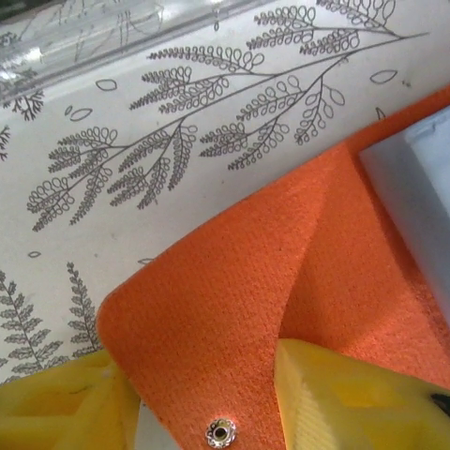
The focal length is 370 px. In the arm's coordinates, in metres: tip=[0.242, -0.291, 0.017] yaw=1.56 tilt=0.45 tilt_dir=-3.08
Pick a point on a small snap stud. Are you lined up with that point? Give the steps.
Small snap stud: pixel (220, 433)
Going straight down, the gripper lands at: (208, 359)
Offset right in the image ~ 0.003 m
Offset up in the image ~ -0.018 m
Image right, in the arm's axes = (cos(yaw), sin(yaw)) = (cos(1.56), sin(1.56)) = (0.011, 1.000)
Image up, in the arm's axes = (-sin(yaw), cos(yaw)) = (-1.000, 0.011)
Move = offset right * image right + offset up * image up = 0.003 * (0.011, 1.000) + (-0.018) * (-1.000, 0.011) = (0.018, 0.003) m
Target = tip + move = (0.242, -0.291) + (0.018, 0.003) = (0.260, -0.288) m
Distance to move = sqrt(0.018**2 + 0.003**2) = 0.018 m
Lined up (within 0.02 m)? 0.018 < 0.02, so yes
